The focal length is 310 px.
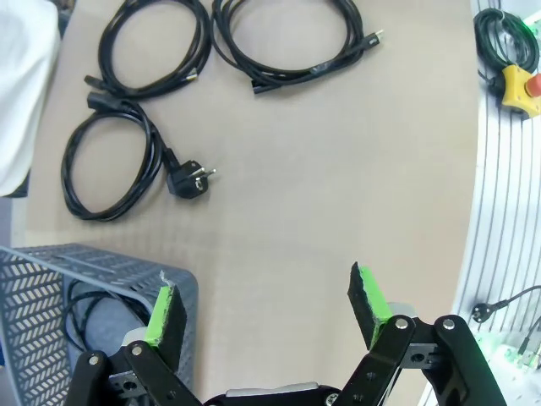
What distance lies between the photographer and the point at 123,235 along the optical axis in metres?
0.341

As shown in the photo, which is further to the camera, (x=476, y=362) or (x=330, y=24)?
(x=330, y=24)

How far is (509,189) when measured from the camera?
430 millimetres

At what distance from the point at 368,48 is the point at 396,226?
20.0 centimetres

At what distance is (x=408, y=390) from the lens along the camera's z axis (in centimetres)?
31.4

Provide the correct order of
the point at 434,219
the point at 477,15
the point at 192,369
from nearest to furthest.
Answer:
the point at 434,219 → the point at 192,369 → the point at 477,15

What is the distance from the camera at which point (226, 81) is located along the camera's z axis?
12.90 inches

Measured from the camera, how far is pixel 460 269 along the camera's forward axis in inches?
12.10

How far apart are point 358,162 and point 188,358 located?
11.53 inches

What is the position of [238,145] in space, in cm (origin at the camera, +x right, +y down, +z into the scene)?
(-3.6, -6.7, 32.7)

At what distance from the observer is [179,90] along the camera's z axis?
33.3 cm

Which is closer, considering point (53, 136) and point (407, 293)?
point (407, 293)

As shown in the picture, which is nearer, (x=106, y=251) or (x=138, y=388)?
(x=138, y=388)

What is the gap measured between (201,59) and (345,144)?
0.629 ft

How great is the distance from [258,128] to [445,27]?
0.929ft

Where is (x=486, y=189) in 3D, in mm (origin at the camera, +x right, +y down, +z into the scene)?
(367, -30, 434)

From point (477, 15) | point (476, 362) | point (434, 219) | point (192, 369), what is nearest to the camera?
point (476, 362)

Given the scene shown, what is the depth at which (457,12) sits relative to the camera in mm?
300

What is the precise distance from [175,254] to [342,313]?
0.199 m

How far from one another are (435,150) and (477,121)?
7.5 centimetres

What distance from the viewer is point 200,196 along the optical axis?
1.088 feet

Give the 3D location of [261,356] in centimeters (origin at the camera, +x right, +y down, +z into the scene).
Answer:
(-1.2, 17.3, 32.8)

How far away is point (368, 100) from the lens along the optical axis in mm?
315
